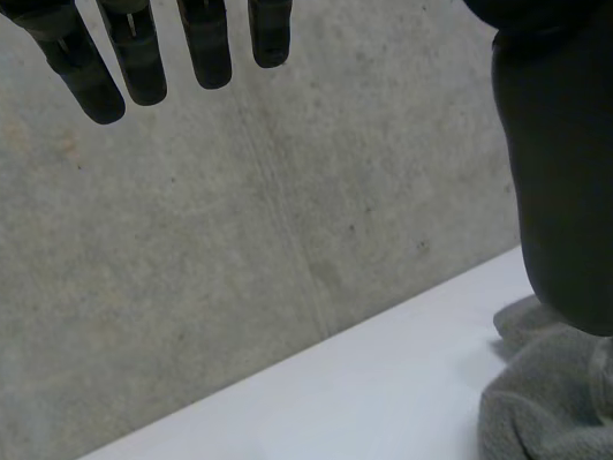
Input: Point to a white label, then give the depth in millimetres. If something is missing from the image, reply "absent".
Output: absent
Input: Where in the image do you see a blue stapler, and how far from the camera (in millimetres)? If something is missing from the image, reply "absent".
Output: absent
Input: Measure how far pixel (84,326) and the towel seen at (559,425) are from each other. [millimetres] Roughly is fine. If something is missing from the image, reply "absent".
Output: 558
